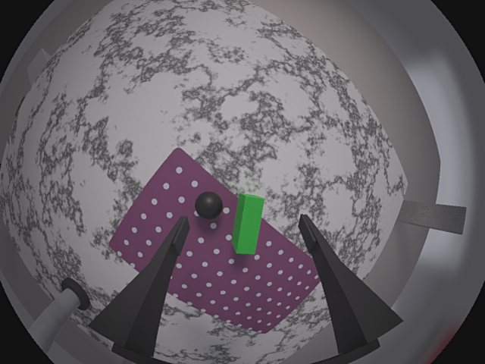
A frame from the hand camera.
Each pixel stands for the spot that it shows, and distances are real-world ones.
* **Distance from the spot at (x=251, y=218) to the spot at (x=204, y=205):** 6.2 cm
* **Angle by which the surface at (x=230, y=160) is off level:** 0 degrees
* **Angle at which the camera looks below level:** 78 degrees
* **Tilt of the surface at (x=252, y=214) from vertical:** 90 degrees
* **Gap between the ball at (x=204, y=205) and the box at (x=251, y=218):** 2.4 cm
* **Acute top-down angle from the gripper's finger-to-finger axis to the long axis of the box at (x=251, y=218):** 80 degrees
